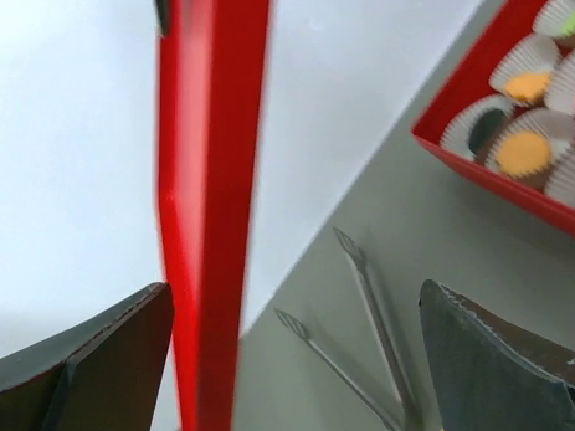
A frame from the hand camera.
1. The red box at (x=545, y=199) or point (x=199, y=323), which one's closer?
point (x=199, y=323)
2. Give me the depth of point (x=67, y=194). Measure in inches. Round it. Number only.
25
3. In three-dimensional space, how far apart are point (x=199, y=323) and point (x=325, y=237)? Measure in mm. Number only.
548
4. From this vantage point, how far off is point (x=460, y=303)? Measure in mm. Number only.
120
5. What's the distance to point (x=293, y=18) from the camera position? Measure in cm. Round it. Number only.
62
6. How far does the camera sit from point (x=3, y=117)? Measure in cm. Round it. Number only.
59
